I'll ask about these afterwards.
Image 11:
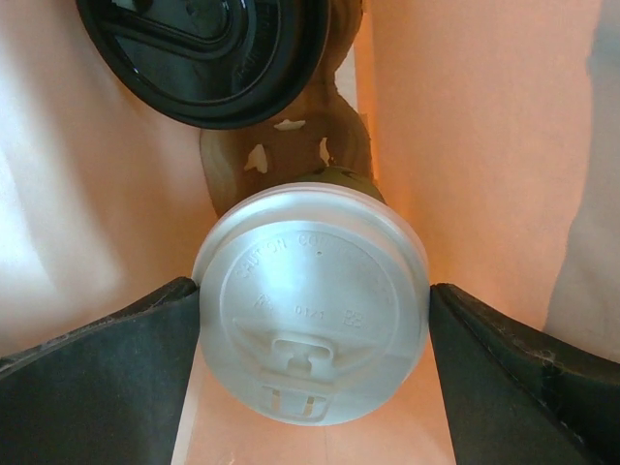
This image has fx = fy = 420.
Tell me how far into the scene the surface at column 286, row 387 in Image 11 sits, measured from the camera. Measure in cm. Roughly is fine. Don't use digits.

Fourteen centimetres

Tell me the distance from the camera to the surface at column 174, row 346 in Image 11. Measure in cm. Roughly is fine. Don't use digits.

Eleven centimetres

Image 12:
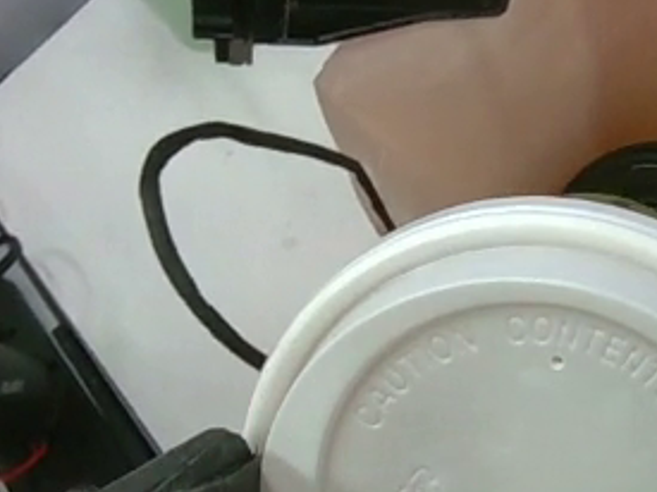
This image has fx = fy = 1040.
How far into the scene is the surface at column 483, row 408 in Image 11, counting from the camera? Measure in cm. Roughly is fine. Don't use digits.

Nine centimetres

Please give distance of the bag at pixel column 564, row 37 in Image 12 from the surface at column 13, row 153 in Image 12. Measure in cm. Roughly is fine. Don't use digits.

Fifty-one centimetres

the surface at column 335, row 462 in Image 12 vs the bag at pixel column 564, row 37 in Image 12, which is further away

The bag at pixel column 564, row 37 in Image 12

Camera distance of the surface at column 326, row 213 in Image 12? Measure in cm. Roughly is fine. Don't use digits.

Sixty-six centimetres

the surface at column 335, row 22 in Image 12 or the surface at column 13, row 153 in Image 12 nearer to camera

The surface at column 335, row 22 in Image 12

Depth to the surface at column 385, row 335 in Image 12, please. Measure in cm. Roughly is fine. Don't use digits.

Thirteen centimetres

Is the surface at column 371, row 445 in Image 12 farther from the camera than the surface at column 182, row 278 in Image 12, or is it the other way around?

The surface at column 182, row 278 in Image 12

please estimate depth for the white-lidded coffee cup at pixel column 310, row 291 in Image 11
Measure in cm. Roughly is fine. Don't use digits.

Thirteen centimetres

